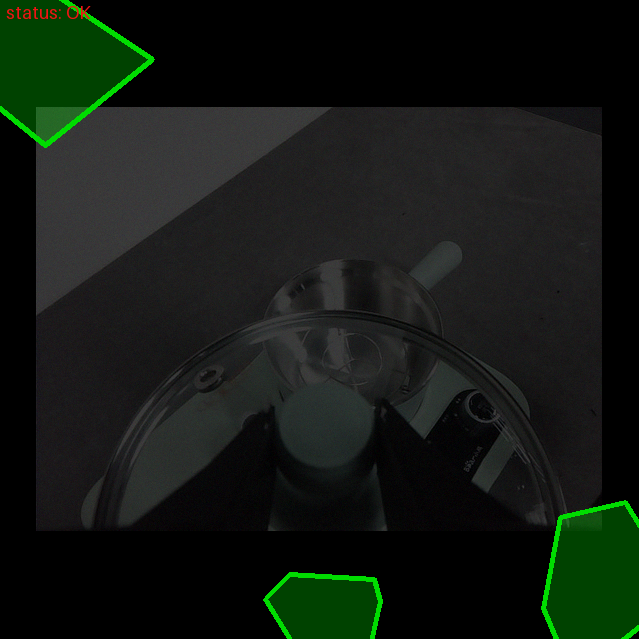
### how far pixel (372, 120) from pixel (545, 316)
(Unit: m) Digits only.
0.494

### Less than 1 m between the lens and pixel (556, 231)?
Yes.

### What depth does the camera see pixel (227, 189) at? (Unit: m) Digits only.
0.675

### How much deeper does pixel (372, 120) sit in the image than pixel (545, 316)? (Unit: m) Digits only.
0.261

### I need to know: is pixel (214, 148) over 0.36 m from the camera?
Yes.

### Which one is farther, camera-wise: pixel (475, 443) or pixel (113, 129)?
pixel (113, 129)

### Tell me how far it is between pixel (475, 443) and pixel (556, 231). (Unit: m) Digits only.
0.381

